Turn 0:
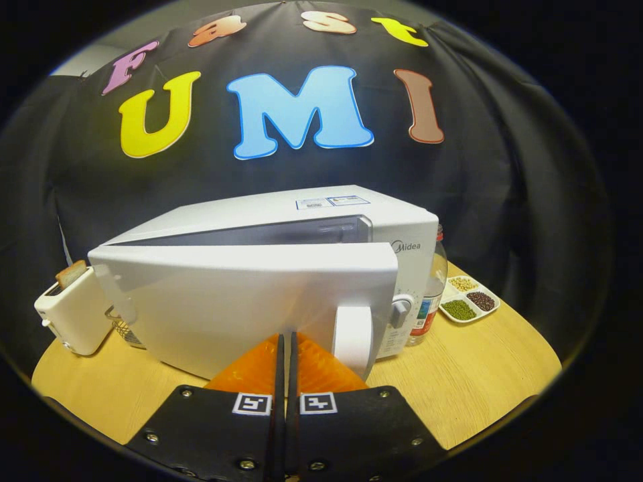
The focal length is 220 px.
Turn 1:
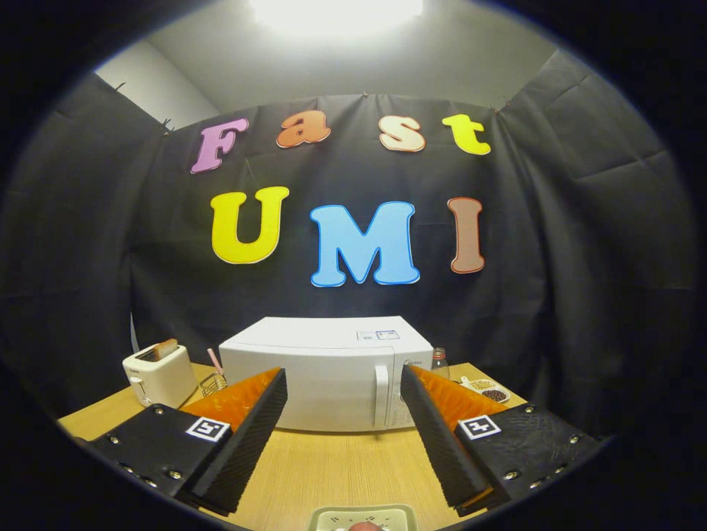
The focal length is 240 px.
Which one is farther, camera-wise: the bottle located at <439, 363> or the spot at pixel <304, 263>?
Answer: The spot at pixel <304, 263>.
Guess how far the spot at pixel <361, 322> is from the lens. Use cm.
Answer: About 59 cm.
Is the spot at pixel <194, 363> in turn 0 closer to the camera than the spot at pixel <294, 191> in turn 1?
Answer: Yes.
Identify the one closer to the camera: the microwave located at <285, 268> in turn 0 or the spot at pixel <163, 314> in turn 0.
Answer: The microwave located at <285, 268> in turn 0.
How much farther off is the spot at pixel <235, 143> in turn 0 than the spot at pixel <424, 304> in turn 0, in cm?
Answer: About 21 cm.
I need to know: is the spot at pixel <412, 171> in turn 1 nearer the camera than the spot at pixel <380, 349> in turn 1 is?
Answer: No.
